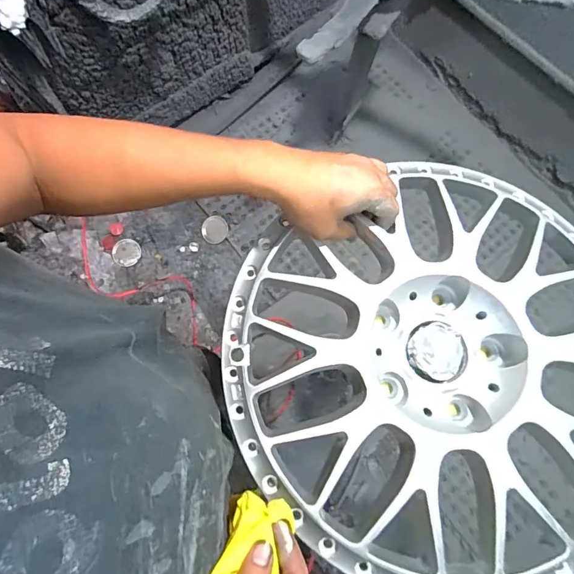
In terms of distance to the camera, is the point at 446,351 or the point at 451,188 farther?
the point at 451,188

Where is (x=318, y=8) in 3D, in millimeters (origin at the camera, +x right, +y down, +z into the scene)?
(116, -1057, 1509)

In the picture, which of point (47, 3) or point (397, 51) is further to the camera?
point (397, 51)

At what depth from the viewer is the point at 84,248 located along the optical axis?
55.93 inches

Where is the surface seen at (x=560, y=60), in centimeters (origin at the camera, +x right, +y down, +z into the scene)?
(83.3, -70.0, 129.7)

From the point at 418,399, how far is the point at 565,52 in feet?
4.550

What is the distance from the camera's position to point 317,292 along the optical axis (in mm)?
415

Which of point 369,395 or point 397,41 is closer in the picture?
point 369,395

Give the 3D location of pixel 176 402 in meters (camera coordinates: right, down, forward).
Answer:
(-0.094, 0.096, 0.356)

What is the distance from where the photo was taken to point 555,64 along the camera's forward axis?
131.0 cm

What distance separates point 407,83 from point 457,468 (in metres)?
1.502

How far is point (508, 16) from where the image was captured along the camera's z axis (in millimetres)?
1267

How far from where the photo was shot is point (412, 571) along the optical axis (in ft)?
1.258

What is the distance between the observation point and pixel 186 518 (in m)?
0.304

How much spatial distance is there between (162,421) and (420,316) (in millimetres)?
263

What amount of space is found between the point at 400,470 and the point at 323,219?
22.8 cm

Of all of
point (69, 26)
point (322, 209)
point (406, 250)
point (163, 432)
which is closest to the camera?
point (163, 432)

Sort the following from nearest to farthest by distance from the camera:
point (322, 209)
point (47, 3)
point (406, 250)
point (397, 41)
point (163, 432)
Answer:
point (163, 432), point (322, 209), point (406, 250), point (47, 3), point (397, 41)

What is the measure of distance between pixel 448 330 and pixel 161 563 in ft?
1.004

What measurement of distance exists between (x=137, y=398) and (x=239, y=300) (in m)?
0.153

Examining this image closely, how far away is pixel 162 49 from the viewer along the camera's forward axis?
1.119 meters

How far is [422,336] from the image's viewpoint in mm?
418

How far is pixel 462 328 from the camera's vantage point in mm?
441
